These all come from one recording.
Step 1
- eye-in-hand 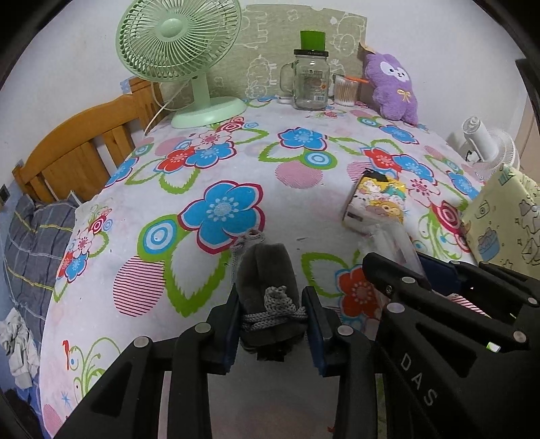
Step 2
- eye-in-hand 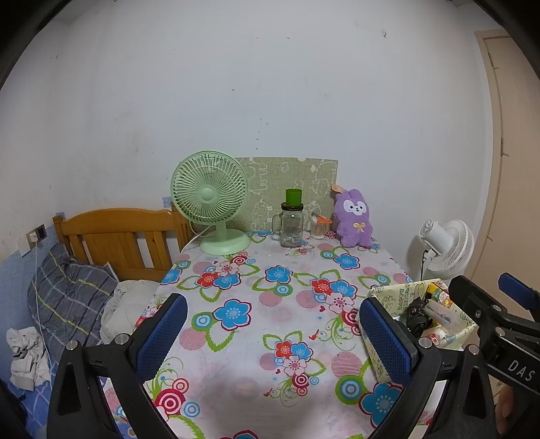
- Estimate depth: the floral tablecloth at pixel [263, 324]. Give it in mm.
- roughly 390 millimeters
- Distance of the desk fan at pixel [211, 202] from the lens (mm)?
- roughly 526 millimeters
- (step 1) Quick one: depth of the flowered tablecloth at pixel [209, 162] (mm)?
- roughly 250 millimeters
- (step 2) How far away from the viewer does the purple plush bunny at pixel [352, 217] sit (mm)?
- roughly 674 millimeters
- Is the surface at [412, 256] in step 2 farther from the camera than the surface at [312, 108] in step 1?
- yes
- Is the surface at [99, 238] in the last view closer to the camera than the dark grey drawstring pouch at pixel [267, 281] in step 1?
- no
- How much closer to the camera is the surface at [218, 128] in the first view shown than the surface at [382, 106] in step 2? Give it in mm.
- 277 millimeters
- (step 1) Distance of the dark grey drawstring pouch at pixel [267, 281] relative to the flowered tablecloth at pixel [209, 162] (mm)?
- roughly 207 millimeters
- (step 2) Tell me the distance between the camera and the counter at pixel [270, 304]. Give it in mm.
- roughly 446 millimeters
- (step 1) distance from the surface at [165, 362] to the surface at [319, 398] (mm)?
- roughly 90 millimeters
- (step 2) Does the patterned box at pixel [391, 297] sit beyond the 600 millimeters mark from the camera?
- no
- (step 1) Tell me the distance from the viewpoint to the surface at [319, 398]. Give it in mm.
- roughly 93 millimeters
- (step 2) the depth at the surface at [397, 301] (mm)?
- roughly 341 millimeters
